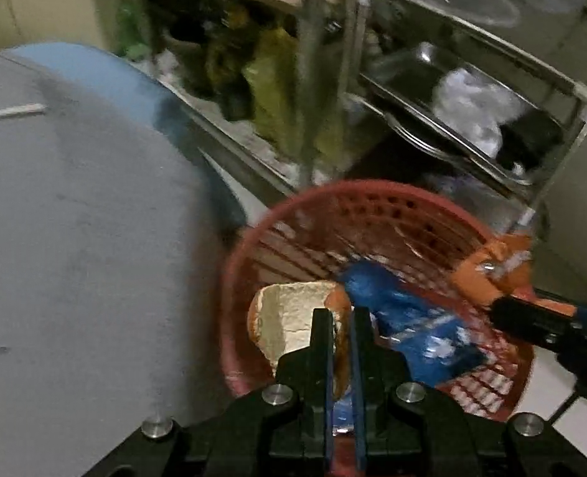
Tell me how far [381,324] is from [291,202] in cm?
13.9

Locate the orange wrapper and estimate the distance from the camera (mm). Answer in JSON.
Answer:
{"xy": [491, 267], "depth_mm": 180}

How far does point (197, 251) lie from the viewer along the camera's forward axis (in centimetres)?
24.2

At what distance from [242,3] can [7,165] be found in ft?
2.005

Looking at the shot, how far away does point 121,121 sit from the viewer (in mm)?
282

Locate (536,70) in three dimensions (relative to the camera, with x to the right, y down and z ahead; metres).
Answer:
(0.255, -0.178, 0.317)

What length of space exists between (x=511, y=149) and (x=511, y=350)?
0.294 m

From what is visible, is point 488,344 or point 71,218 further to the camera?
point 488,344

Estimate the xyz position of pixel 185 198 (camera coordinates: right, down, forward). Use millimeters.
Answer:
(-74, -27, 253)

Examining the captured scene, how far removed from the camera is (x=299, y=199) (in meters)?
0.317

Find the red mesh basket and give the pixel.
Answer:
[398,198]

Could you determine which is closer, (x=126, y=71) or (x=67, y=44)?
(x=126, y=71)

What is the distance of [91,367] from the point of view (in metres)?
0.191

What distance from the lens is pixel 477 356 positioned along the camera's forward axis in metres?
0.282

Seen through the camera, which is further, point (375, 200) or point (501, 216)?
point (501, 216)

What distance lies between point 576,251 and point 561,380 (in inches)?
13.69

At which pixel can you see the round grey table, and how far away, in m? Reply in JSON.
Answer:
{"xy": [24, 261], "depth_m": 0.229}

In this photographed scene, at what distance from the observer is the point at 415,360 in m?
0.288

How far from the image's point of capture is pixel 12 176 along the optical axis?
10.81 inches

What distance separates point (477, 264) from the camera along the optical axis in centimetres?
18.5

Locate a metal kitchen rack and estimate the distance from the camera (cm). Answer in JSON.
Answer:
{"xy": [487, 39], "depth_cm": 33.6}
